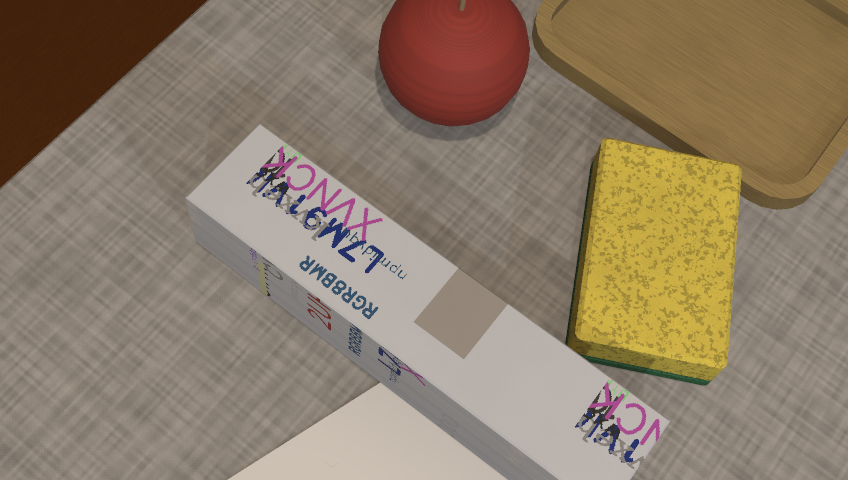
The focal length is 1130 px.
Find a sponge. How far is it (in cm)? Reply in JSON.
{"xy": [656, 262], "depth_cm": 47.8}
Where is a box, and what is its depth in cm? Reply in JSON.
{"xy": [417, 319], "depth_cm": 43.8}
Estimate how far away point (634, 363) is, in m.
0.47
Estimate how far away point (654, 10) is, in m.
0.56
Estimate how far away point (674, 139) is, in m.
0.53
